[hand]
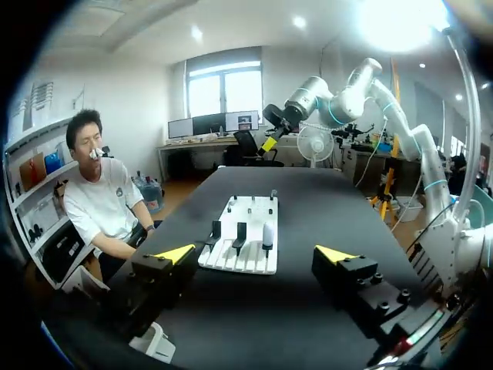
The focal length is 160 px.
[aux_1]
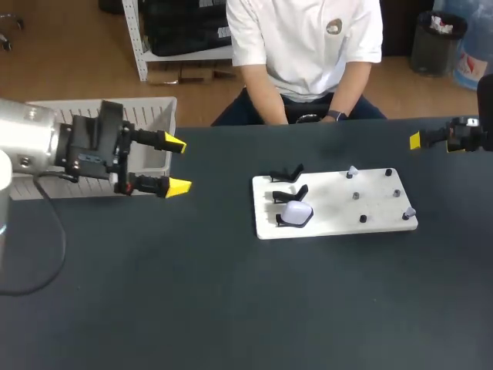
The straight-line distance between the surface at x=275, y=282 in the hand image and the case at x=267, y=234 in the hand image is 95mm.
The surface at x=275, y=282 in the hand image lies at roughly 252mm from the camera.
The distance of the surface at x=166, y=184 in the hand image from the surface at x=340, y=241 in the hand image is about 3078mm.
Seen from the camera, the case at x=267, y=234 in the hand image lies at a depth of 301mm.
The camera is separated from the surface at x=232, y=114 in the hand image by 2579mm.
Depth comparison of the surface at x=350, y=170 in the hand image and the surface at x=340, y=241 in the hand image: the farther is the surface at x=350, y=170 in the hand image.
